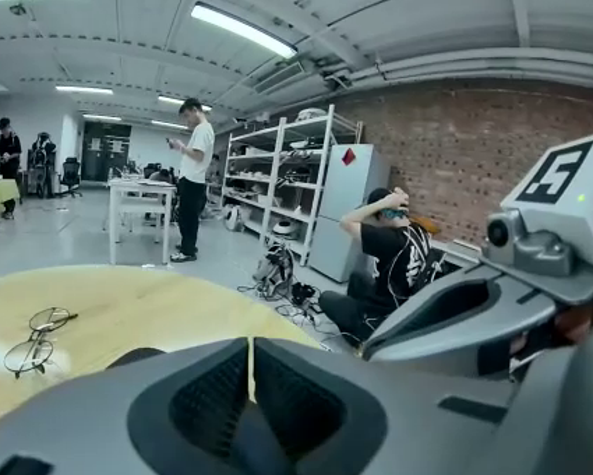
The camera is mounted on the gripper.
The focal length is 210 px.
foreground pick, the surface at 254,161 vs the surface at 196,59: the surface at 196,59
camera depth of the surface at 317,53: 2.44m
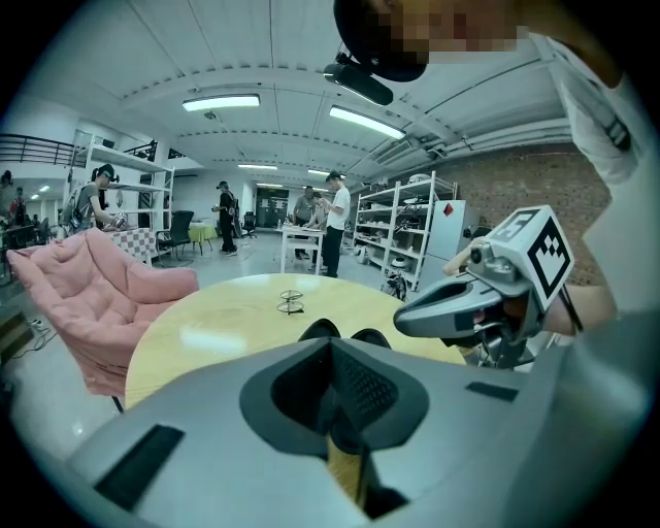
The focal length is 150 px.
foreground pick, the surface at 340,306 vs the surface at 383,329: the surface at 383,329
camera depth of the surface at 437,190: 2.38m
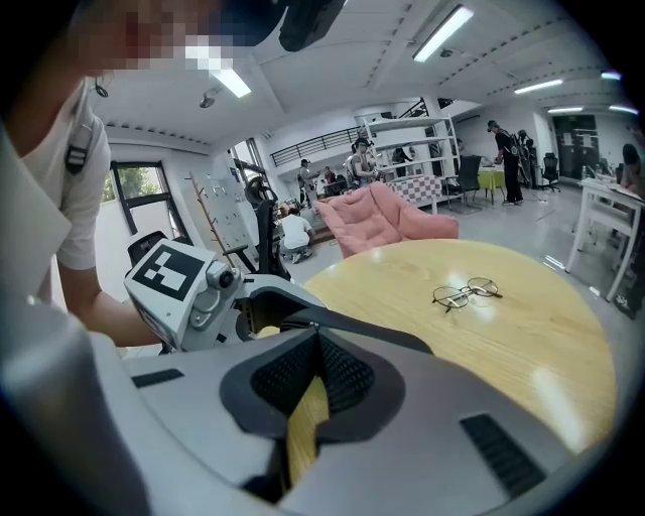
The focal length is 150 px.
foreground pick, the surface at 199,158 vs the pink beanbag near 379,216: the pink beanbag near 379,216
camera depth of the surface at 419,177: 1.67m
